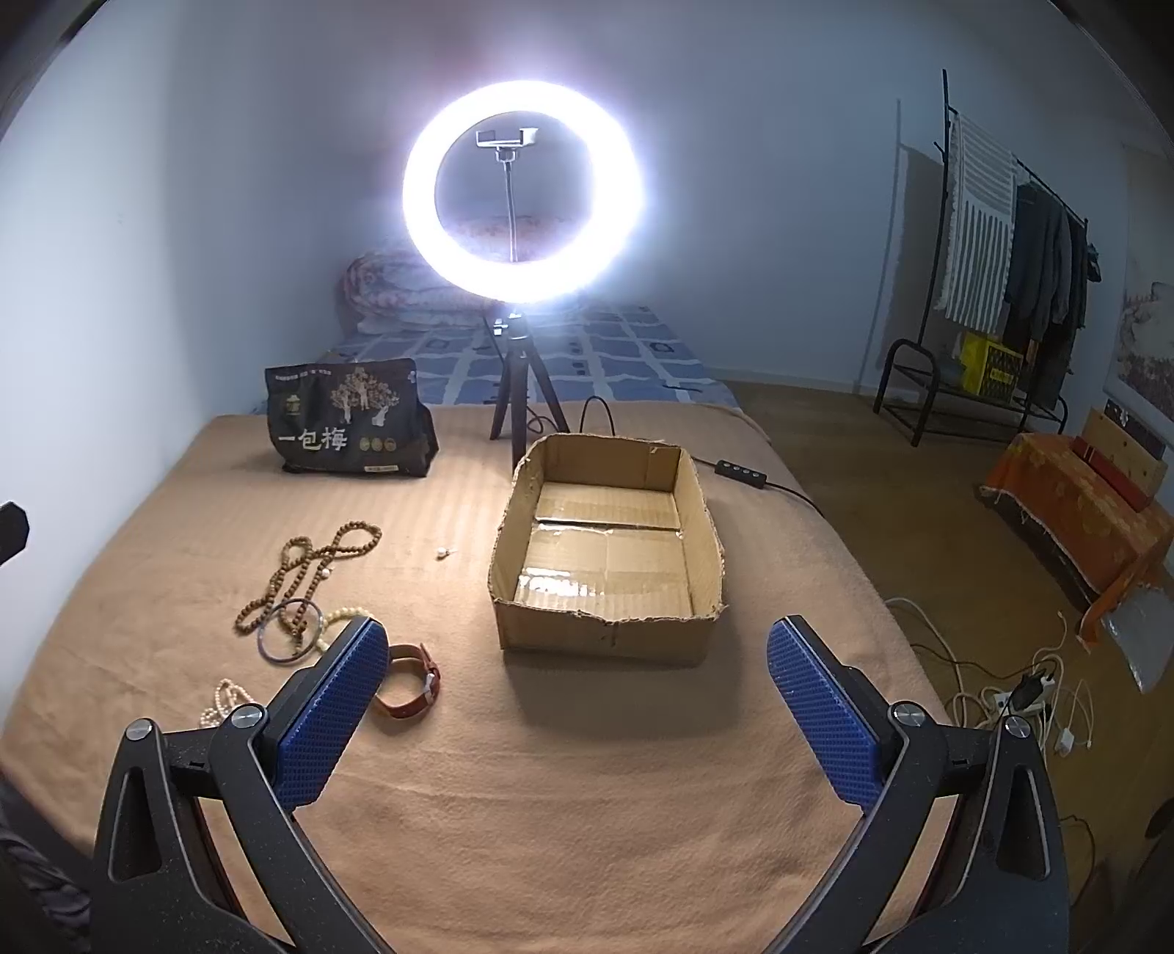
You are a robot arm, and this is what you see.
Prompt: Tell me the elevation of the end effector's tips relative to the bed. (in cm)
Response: ~19.4 centimetres

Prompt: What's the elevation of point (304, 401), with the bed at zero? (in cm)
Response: ~9.9 centimetres

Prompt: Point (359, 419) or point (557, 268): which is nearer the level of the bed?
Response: point (359, 419)

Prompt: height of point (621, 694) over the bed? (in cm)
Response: ~0.0 centimetres

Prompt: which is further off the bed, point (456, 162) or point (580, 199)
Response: point (456, 162)

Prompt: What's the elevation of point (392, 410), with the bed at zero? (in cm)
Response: ~8.6 centimetres

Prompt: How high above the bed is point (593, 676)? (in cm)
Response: ~0.0 centimetres

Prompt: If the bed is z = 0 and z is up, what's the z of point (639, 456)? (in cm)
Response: ~4.9 centimetres

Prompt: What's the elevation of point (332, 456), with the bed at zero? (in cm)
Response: ~2.8 centimetres

